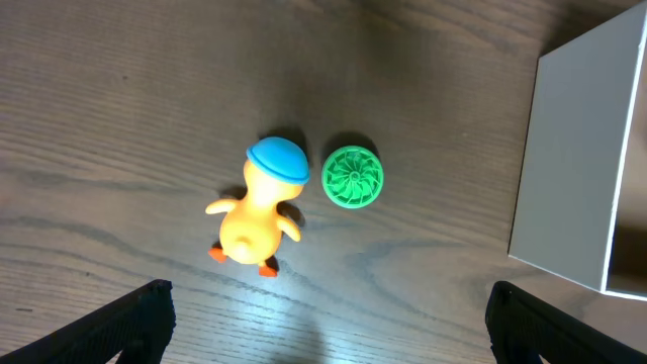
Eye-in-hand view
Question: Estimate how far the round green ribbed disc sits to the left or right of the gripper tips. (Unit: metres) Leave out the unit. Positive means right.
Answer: +0.024

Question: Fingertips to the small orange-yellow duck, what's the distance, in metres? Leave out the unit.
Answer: 0.168

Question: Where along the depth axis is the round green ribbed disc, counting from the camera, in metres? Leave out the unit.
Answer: 0.270

